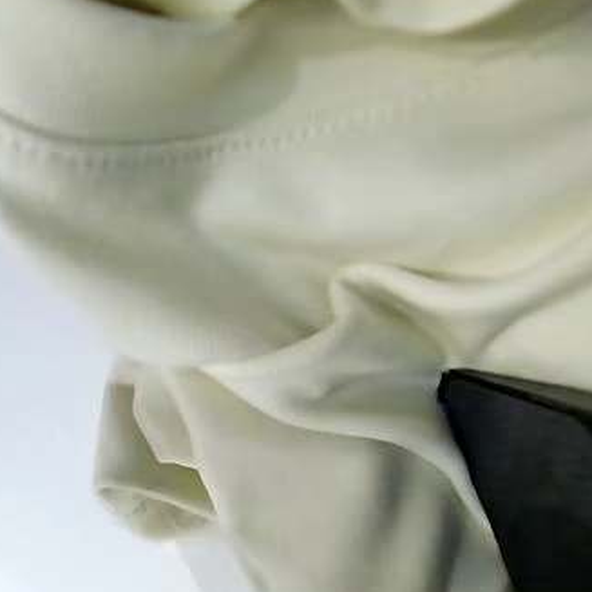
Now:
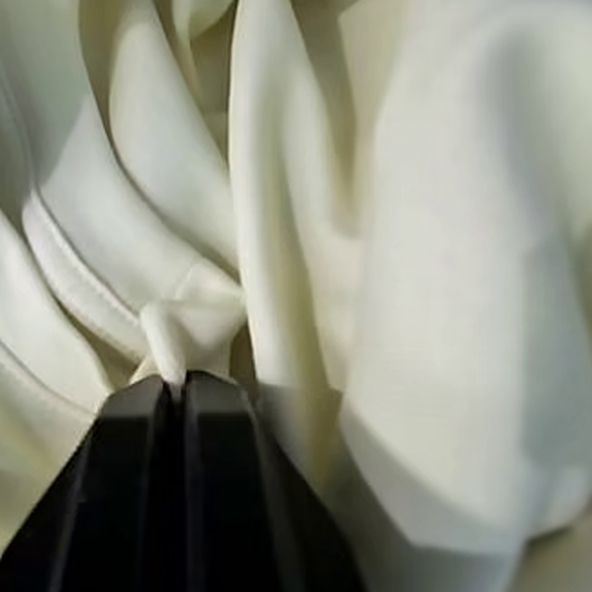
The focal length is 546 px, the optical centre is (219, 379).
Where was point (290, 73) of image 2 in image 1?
out of view
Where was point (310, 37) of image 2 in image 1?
out of view
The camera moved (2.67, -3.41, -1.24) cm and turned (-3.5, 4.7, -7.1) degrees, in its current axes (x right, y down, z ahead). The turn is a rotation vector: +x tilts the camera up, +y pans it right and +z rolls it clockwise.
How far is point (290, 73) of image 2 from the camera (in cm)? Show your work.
In image 1: out of view, so can't triangulate
Depth by eye ≈ 9.8 cm
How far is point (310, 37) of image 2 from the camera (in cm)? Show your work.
In image 1: out of view, so can't triangulate
Depth by eye ≈ 10.5 cm
